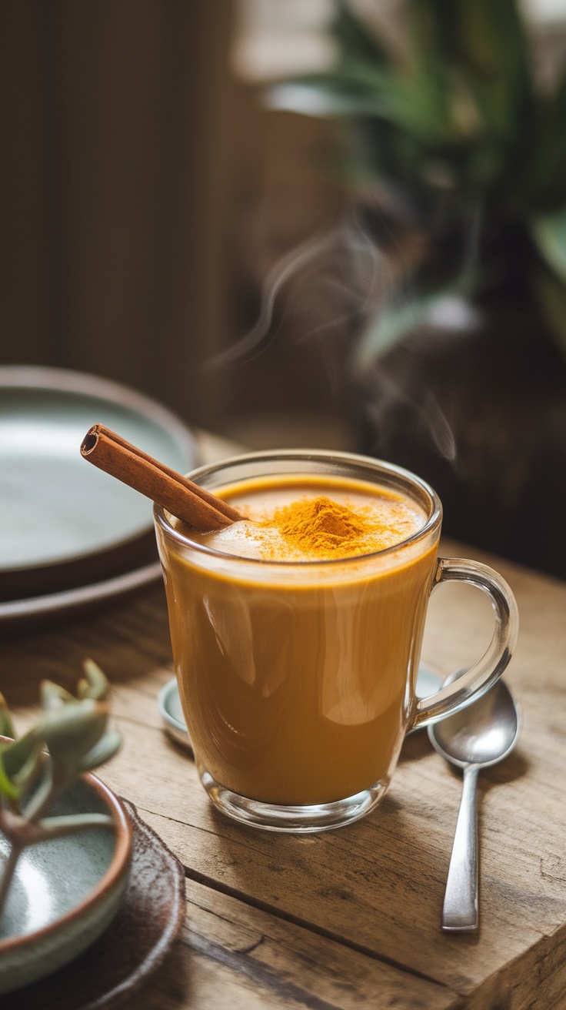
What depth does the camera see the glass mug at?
Approximately 40.9 cm.

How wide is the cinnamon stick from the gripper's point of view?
Approximately 1.0 cm.

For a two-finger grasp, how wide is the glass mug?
Approximately 9.1 cm.

